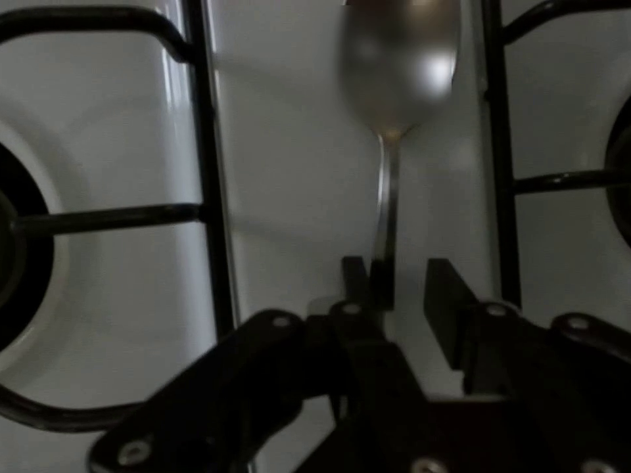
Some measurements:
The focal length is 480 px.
distance the spot at 90,308 and the oval-bowled silver metal spoon located at 390,123
A rough figure will do.
Answer:
Roughly 133 millimeters.
Give me the range from the camera to the spot at 582,258. A rough figure will do.
Answer:
It's about 220 millimeters away.
Depth reading at the spot at 126,300? A rough figure will do.
Answer:
I'd say 185 millimeters.
What's the camera depth reading for the oval-bowled silver metal spoon located at 390,123? A rough figure will do.
Answer:
Close to 171 millimeters.
Which is nearer to us in this shot, the spot at 130,449 or the spot at 266,25?
Answer:
The spot at 130,449 is in front.
Based on this photo, what's the distance between the spot at 130,449 and the spot at 266,25? A rough figure will do.
Answer:
approx 142 millimeters
